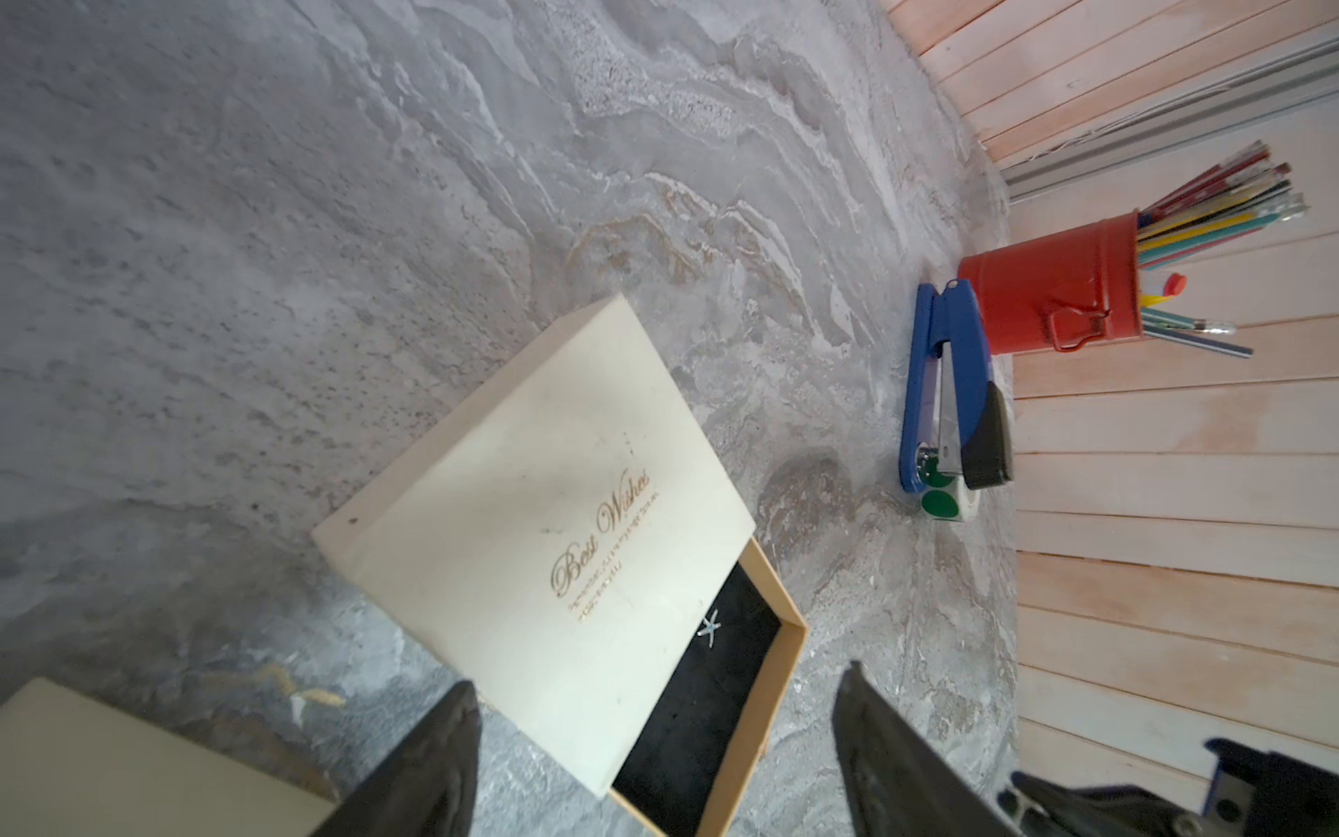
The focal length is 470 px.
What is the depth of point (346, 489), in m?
0.12
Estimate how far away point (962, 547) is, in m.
0.42
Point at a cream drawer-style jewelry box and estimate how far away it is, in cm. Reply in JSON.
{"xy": [537, 521], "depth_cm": 11.4}
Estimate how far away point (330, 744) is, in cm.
11.4
